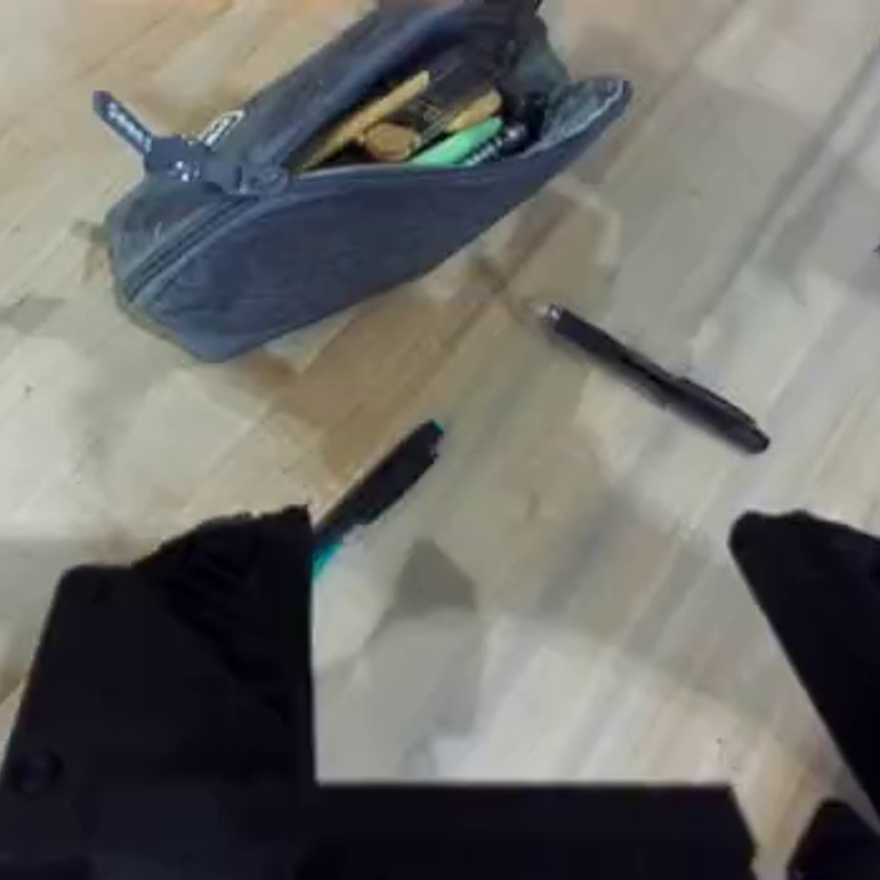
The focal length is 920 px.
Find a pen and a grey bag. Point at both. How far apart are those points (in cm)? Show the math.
Pen: pixel (702, 404), depth ≈ 45.1 cm
Grey bag: pixel (253, 243), depth ≈ 33.0 cm
Difference in the image plane ≈ 21.8 cm
Depth difference = 45.1 - 33.0 = 12.1 cm
Total distance = sqrt(difference in the image plane^2 + depth difference^2) = sqrt(21.8^2 + 12.1^2) = 24.9 cm
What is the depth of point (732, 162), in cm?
49.7
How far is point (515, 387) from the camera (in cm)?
43.0
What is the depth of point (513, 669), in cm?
40.1
